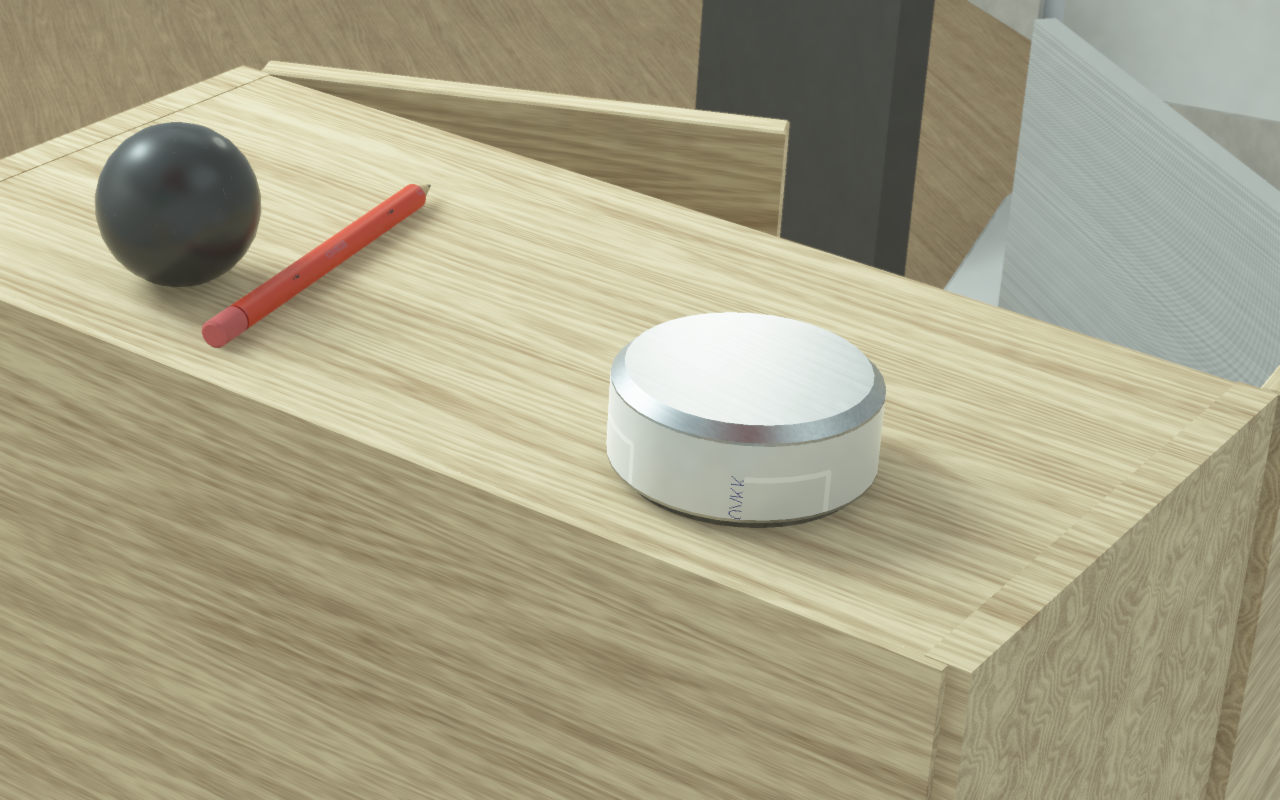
estimated 3D distance, the pen @ (312,266) to the can @ (745,419): 21.0 centimeters
range the spot at (91,545) to the ball @ (178,204): 12.8 centimeters
extra depth of the spot at (1090,330) over the ball @ (178,204): 138.5 centimeters
